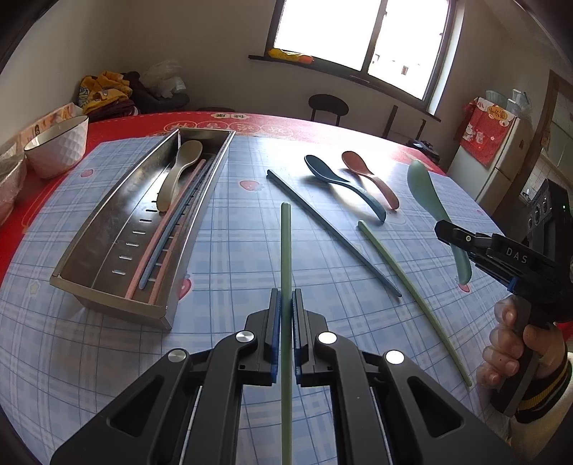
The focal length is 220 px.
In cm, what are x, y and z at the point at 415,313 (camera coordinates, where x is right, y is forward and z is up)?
(12.2, 17.2, -7.0)

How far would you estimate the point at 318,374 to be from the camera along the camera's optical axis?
0.217ft

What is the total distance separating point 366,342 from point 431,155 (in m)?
1.46

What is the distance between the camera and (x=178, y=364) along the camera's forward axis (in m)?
0.06

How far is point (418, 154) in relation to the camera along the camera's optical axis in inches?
25.71

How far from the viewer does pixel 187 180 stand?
0.24 meters

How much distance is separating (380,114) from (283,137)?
1.28 meters

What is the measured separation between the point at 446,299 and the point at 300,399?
19.0cm

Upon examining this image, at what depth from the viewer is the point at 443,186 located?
1.555 ft

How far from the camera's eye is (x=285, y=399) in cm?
9.4

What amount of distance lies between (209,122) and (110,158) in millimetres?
247

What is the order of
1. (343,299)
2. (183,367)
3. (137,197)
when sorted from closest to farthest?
(183,367) < (343,299) < (137,197)

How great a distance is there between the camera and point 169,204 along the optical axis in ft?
0.66

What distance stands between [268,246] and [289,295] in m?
0.08

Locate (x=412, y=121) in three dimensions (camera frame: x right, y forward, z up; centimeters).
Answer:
(98.7, 132.8, 90.9)

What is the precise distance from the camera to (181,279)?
0.466ft

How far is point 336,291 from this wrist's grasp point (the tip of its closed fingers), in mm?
64

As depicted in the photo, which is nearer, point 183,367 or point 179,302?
point 183,367

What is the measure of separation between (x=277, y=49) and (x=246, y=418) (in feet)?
4.62

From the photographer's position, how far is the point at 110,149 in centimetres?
28.5

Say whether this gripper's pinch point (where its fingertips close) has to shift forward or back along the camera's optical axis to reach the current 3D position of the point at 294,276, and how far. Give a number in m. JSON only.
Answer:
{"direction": "forward", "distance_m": 0.049}

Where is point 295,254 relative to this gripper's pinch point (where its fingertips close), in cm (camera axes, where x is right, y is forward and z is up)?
(1.0, 6.7, 2.0)

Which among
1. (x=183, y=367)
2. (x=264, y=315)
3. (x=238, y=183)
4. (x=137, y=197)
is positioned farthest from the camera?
(x=238, y=183)

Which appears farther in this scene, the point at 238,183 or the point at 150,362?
the point at 238,183

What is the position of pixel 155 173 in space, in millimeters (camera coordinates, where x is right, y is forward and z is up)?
(-161, 233, 80)

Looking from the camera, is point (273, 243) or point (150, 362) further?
point (273, 243)

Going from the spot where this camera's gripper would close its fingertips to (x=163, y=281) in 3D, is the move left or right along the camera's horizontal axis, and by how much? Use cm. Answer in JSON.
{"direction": "left", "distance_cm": 6.8}
